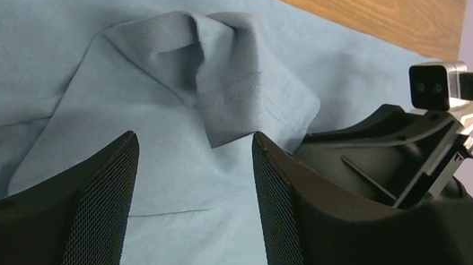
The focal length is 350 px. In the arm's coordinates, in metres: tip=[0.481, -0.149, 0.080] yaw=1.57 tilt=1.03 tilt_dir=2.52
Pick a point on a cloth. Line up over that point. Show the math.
Cloth: at (68, 34)
Going straight down, the gripper lands at: (127, 122)
Error right in the image: about -0.029 m
Error up in the image: about 0.046 m
Image right, in the arm's axes = (cos(yaw), sin(yaw)) = (cos(1.57), sin(1.57)) = (0.001, 1.000)
Image up, in the arm's axes = (-sin(yaw), cos(yaw)) = (-1.000, 0.001)
Move = error right * image right + error up * image up = -0.029 * (0.001, 1.000) + 0.046 * (-1.000, 0.001) = (-0.046, -0.029) m
Target = tip + move = (0.481, -0.149) + (-0.046, -0.029) = (0.435, -0.178) m
Distance to move = sqrt((-0.046)^2 + (-0.029)^2) = 0.054 m
Lined up before moving (within 0.02 m)? 0.054 >= 0.02, so no
